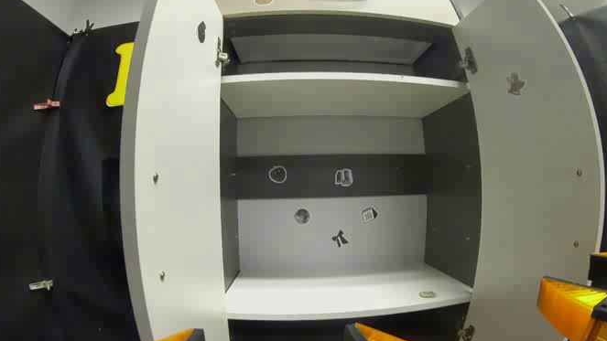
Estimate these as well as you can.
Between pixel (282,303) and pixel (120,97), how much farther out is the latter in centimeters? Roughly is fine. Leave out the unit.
45

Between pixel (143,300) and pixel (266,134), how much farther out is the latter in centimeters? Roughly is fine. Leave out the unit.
56

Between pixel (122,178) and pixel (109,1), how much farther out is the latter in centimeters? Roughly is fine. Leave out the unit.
80

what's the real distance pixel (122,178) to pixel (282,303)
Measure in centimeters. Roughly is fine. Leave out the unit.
40

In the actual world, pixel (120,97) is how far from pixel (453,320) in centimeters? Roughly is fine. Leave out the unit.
130

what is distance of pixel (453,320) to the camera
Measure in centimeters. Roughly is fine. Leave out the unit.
49

